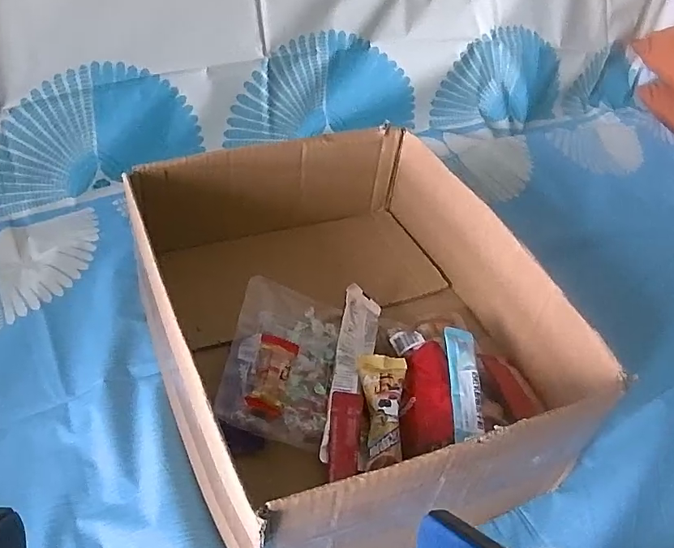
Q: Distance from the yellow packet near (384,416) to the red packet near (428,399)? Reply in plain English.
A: Straight-line distance, the red packet near (428,399) to the yellow packet near (384,416): 4.0 cm.
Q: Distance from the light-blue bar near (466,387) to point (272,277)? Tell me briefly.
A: Straight-line distance, point (272,277) to the light-blue bar near (466,387): 22.6 cm.
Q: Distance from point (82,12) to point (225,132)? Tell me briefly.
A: Straight-line distance, point (225,132) to point (82,12): 23.7 cm.
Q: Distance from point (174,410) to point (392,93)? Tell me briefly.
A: Straight-line distance, point (392,93) to point (174,410): 54.4 cm.
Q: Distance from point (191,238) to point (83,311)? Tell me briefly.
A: Straight-line distance, point (83,311) to point (191,238): 13.1 cm.
